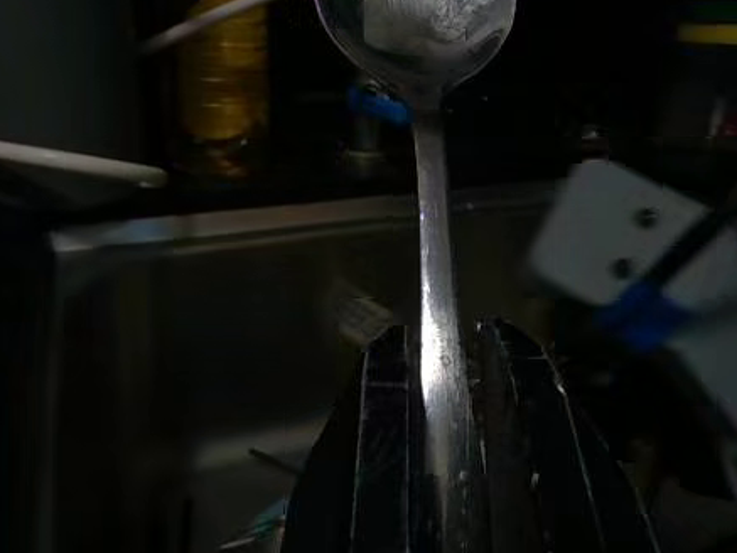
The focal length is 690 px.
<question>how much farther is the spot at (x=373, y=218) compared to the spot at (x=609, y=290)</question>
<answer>35.2 centimeters</answer>
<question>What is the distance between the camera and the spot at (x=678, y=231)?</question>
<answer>20.7 centimeters</answer>
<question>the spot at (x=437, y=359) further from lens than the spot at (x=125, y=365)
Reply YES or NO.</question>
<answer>NO</answer>
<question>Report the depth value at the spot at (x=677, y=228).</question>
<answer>20.8 centimeters</answer>
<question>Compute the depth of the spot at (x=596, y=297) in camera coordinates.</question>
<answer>20.7 centimeters</answer>
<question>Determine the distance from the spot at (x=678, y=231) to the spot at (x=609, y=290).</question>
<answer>2.8 centimeters</answer>
